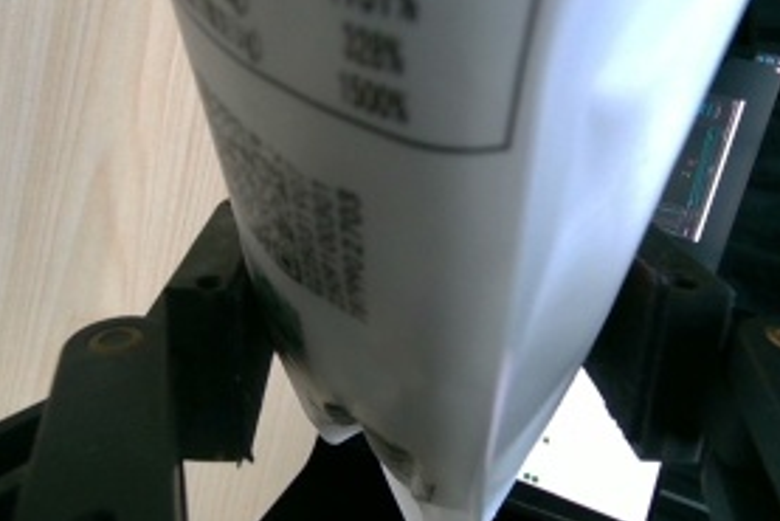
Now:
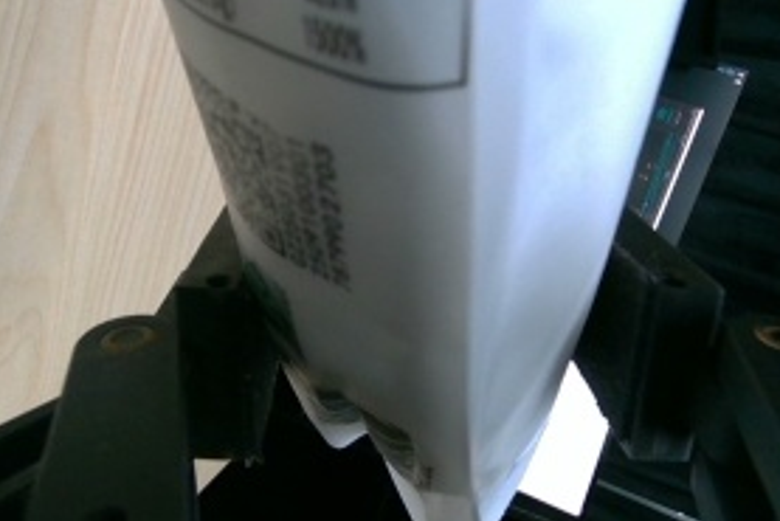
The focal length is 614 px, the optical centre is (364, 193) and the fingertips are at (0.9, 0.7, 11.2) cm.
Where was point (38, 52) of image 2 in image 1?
[94, 95]
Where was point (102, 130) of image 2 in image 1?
[156, 166]
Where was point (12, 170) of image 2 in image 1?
[75, 212]
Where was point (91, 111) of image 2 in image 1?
[145, 148]
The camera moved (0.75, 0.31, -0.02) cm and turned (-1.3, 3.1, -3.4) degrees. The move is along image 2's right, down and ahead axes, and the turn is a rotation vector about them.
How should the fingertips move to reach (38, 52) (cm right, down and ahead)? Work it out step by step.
In image 1: (94, 95)
Lens distortion: small, but there's too little parallax to triangulate reliably
Estimated depth ≈ 19.9 cm
Right of the camera = (x − centre x) × depth / focal length = (38 − 364) × 19.9 / 614 = -10.6 cm
Down from the camera = (y − centre y) × depth / focal length = (52 − 193) × 19.9 / 614 = -4.6 cm
From the fingertips = (right, down, depth) − fingertips = (-10.6, -4.6, 19.9) − (0.9, 0.7, 11.2) = (-11.5, -5.3, 8.7) cm
Between the fingers? no
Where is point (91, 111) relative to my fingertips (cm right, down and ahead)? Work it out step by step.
In image 1: (145, 148)
Lens distortion: small
Without the rotation = (145, 148) rotated by (1.3, -3.1, 3.4) degrees = (110, 119)
Disparity in x = 110 − 91 = 19 px
Pixels from centre = 110 − 364 = -254 px
Depth = (focal length × move right − pixels from centre × move ahead) / disparity = (614 × 0.75 − (-254) × (-0.02)) / 19 = (460.5 − 5.08) / 19 = 455.42 / 19 = 24.0 cm
Right of the camera = (x − centre x) × depth / focal length = (91 − 364) × 24.0 / 614 = -10.7 cm
Down from the camera = (y − centre y) × depth / focal length = (111 − 193) × 24.0 / 614 = -3.2 cm
From the fingertips = (right, down, depth) − fingertips = (-10.7, -3.2, 24.0) − (0.9, 0.7, 11.2) = (-11.6, -3.9, 12.8) cm
Between the fingers? no
